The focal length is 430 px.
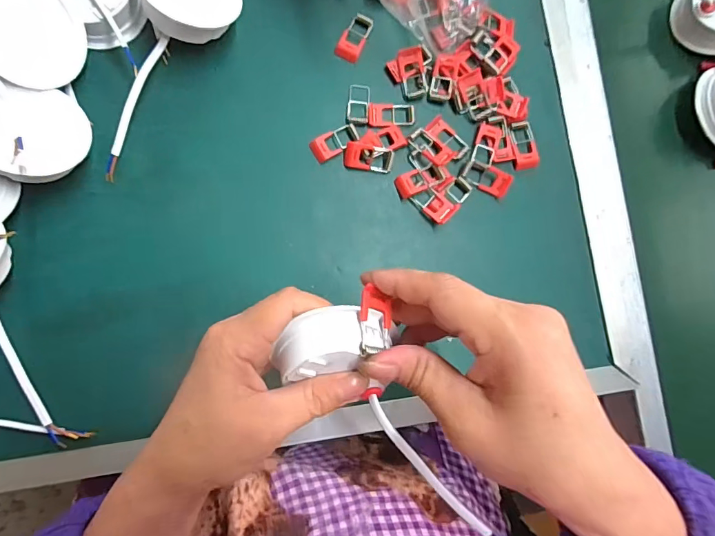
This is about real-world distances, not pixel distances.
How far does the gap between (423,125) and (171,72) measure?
192 mm

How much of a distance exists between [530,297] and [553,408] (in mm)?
184

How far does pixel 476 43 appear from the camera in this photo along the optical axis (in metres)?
0.346

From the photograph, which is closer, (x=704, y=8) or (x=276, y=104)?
(x=276, y=104)

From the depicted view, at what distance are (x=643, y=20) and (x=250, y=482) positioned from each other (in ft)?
1.666

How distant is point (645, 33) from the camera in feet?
1.327

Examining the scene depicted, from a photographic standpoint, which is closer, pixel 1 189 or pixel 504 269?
pixel 1 189

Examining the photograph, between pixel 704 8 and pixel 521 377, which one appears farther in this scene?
pixel 704 8

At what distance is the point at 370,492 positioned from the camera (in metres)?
0.298

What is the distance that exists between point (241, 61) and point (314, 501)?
321 mm

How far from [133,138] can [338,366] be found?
0.221 m

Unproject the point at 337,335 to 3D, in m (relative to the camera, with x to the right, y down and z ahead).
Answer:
(-0.011, 0.034, 0.210)

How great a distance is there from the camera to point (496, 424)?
0.585ft

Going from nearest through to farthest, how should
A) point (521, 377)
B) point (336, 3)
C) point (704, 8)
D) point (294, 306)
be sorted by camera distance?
point (521, 377)
point (294, 306)
point (336, 3)
point (704, 8)

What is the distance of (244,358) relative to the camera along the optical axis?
8.00 inches

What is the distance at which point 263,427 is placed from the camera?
0.198m

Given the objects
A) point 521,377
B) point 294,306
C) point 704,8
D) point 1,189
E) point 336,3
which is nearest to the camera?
point 521,377

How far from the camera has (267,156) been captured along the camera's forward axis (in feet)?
1.034

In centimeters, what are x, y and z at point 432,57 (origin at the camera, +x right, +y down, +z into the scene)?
(5.6, -16.3, 34.0)

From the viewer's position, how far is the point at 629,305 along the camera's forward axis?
35.5cm

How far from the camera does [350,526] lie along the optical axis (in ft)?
0.902

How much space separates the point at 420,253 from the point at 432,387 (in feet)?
0.494

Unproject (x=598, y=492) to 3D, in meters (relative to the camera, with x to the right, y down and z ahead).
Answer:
(0.092, 0.087, 0.174)
